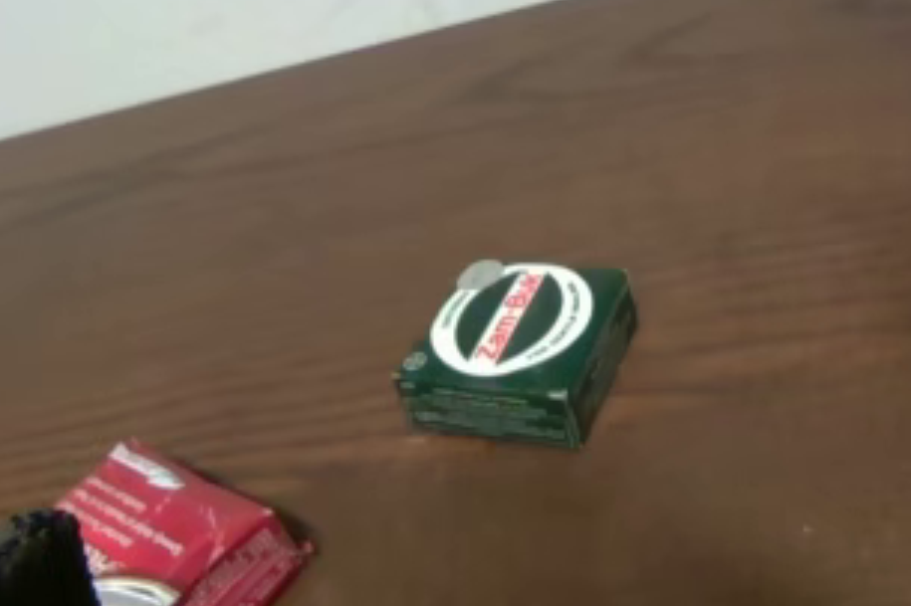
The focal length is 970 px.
> I'm about to grab the small green box located at column 503, row 377. How wide is it?
6.6 cm
> Range to the red packet located at column 198, row 556?
26.8 cm
> What's the distance to the small green box located at column 503, row 377 from the camera position?
30.8 cm
> I'd like to know the distance between the red packet located at column 198, row 556 and the small green box located at column 503, row 377.
10.2 cm
